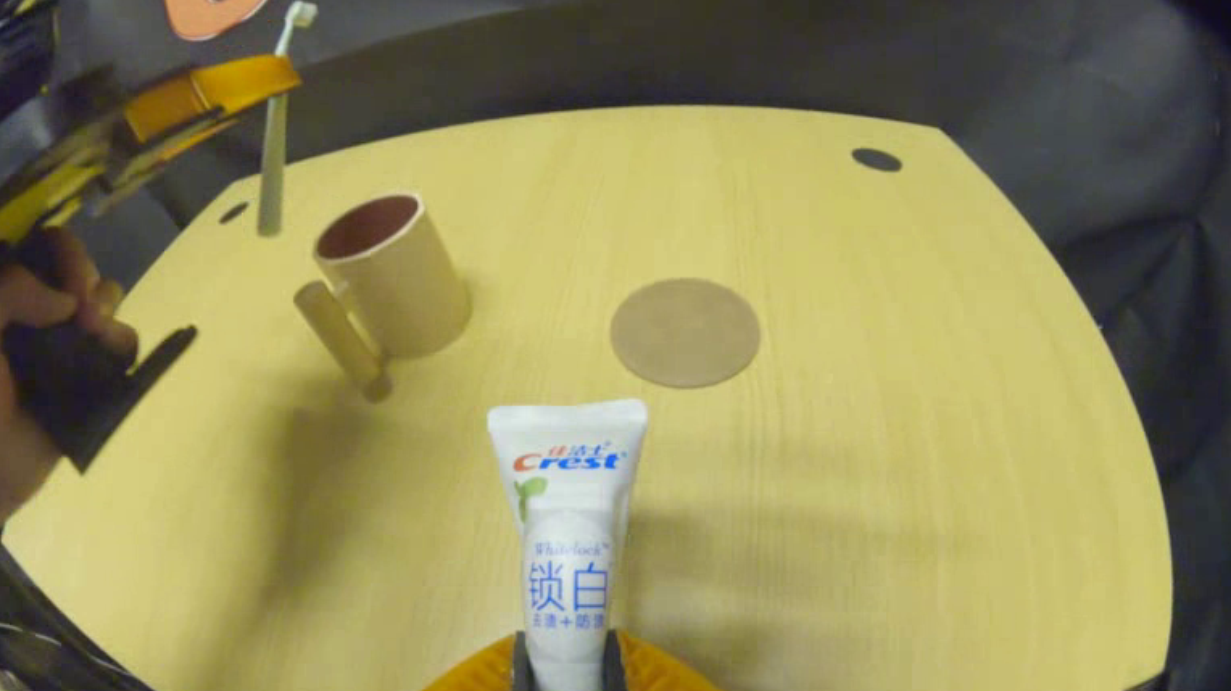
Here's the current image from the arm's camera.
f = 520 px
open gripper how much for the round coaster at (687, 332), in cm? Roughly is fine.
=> About 9 centimetres.
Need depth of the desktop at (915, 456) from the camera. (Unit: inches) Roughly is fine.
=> About 9 inches.
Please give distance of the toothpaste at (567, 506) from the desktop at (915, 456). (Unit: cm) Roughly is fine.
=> About 21 centimetres.
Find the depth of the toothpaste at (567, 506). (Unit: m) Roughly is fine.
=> About 0.13 metres.
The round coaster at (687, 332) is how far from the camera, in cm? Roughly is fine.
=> About 30 centimetres.
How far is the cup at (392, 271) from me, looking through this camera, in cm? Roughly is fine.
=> About 26 centimetres.
